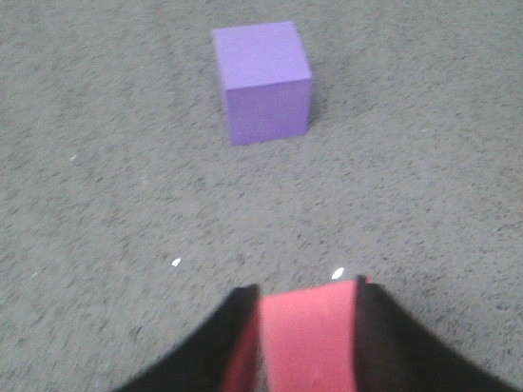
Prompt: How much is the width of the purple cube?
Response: 6.2 cm.

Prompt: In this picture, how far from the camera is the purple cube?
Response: 32.7 cm.

